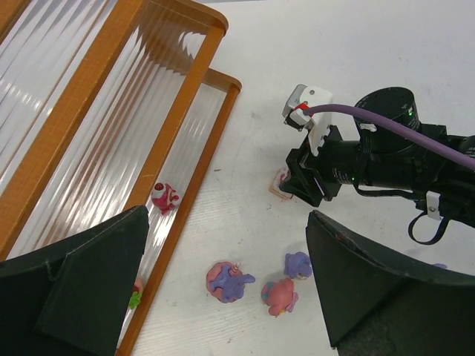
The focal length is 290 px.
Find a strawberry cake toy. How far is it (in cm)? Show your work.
Position in the image: (165, 198)
Opposite edges: (156, 205), (173, 188)
Span in the image = sqrt((173 - 156)^2 + (205 - 188)^2) = 24 px
Physical span: about 3.9 cm
Depth = focal length * physical span / span in the image = 290 * 3.9 / 24 = 47.1 cm
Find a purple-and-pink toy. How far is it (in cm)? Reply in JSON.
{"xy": [297, 267], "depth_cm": 44.9}
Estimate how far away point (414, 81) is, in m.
0.62
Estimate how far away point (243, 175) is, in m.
0.53
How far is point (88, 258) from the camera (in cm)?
9.2
